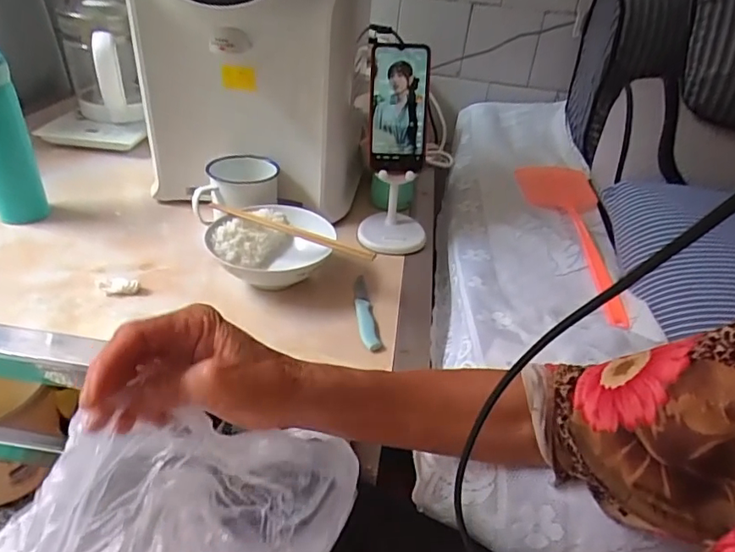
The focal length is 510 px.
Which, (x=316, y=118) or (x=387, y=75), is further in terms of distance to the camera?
(x=316, y=118)

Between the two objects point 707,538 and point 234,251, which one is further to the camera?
point 234,251

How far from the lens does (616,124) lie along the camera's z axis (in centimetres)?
90.2

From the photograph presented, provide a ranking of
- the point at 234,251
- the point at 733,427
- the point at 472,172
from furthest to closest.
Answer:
the point at 472,172
the point at 234,251
the point at 733,427

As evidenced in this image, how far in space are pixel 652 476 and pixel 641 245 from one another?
502 mm

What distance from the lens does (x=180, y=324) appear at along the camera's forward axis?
1.005 feet

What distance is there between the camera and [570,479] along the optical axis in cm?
41.0

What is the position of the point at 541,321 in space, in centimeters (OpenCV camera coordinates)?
(20.2, 5.3, 59.7)

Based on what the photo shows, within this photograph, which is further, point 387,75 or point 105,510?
point 387,75

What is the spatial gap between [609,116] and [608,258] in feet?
1.112

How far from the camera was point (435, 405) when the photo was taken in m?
0.376

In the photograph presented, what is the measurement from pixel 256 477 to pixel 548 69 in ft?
3.496

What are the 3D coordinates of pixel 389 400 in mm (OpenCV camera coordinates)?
(16, 87, 360)

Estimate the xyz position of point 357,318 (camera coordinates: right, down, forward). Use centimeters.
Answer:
(-1.1, 5.0, 60.6)

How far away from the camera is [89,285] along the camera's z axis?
0.605 metres

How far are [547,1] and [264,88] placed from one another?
66.6 cm

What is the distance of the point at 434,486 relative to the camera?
1.416 ft

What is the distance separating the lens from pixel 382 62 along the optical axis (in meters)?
0.651

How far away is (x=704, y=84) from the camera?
0.731 meters

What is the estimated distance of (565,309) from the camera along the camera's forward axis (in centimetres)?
62.3

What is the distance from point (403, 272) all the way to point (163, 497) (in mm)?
456

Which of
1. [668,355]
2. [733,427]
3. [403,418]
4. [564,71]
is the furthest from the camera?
[564,71]

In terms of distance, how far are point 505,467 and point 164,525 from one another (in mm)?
261
